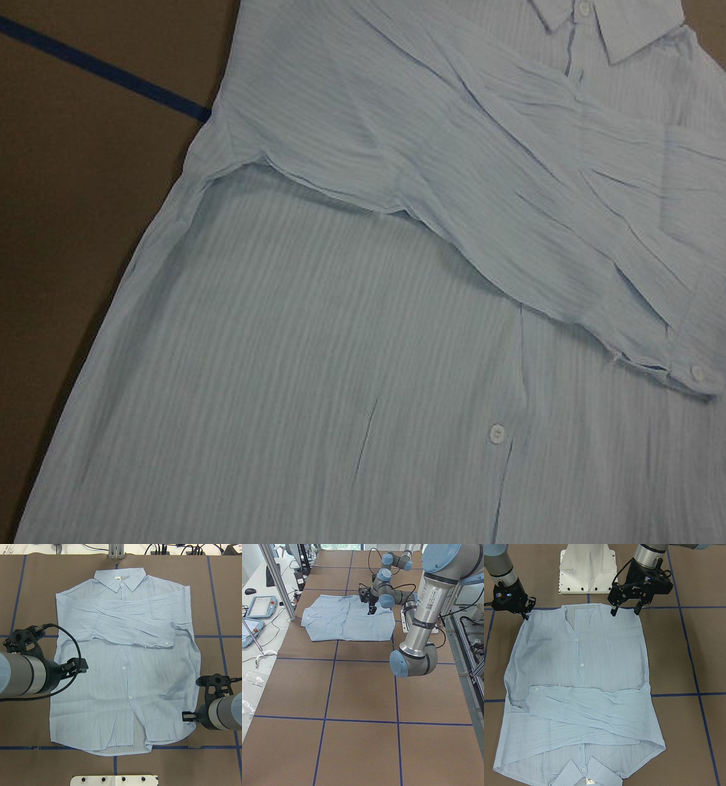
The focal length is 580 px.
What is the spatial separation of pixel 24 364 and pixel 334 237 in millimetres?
186

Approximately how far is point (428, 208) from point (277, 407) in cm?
16.6

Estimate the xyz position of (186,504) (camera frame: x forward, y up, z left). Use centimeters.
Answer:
(30.8, -12.4, 9.4)

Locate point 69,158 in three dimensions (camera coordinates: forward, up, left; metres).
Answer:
(0.326, 0.064, 0.165)

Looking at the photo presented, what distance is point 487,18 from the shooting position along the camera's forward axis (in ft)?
1.50

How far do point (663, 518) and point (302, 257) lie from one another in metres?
0.32

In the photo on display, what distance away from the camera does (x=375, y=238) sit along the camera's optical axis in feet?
1.25

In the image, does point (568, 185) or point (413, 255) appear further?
point (568, 185)

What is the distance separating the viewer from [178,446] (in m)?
0.31

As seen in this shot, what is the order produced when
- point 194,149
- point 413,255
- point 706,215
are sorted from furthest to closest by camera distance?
point 706,215, point 413,255, point 194,149

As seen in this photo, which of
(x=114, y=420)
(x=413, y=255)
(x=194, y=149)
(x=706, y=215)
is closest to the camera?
(x=114, y=420)

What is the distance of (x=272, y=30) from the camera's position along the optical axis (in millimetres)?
388

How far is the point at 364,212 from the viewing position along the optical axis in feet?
1.25

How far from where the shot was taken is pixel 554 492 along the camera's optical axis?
385 millimetres

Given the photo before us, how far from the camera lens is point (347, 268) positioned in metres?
0.37

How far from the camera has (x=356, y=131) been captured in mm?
391

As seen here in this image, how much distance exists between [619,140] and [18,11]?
0.44m

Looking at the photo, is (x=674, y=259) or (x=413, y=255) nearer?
(x=413, y=255)

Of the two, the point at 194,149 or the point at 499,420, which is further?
the point at 499,420

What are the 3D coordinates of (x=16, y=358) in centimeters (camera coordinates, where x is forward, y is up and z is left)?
(29.6, -4.5, 17.7)

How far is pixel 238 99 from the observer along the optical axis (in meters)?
0.37

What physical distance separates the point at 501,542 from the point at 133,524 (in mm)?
220

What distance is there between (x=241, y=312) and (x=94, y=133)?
0.436ft
